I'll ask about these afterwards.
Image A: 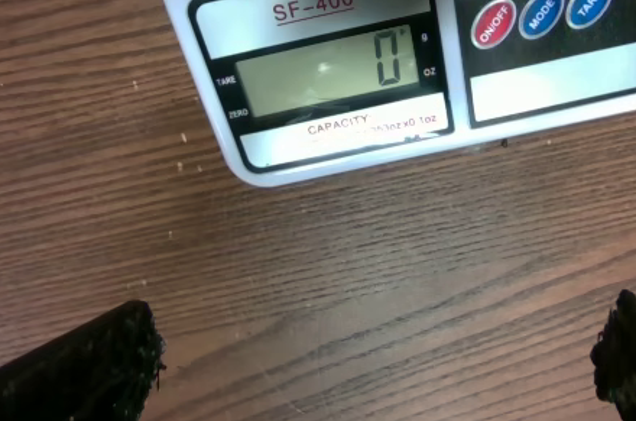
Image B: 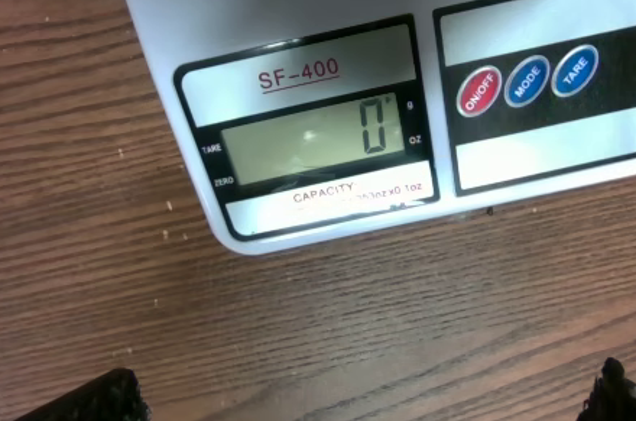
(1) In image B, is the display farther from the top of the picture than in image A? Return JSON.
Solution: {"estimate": "yes"}
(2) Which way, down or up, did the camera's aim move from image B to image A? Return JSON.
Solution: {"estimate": "down"}
